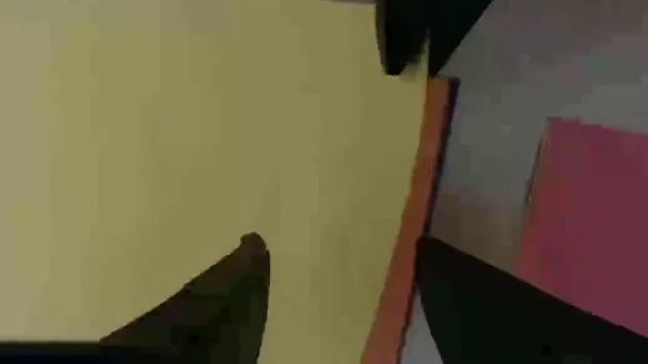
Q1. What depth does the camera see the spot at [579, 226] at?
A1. The camera sees the spot at [579, 226] at a depth of 0.123 m.

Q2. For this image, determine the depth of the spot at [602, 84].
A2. The depth of the spot at [602, 84] is 0.124 m.

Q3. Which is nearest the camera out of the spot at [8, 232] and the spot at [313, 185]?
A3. Looking at the spot at [8, 232] and the spot at [313, 185], the camera sits closer to the spot at [313, 185].

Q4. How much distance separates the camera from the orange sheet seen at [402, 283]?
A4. By my estimate, the orange sheet seen at [402, 283] is 0.128 m from the camera.

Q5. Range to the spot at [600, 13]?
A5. From the viewpoint of this photo, the spot at [600, 13] is 0.125 m away.

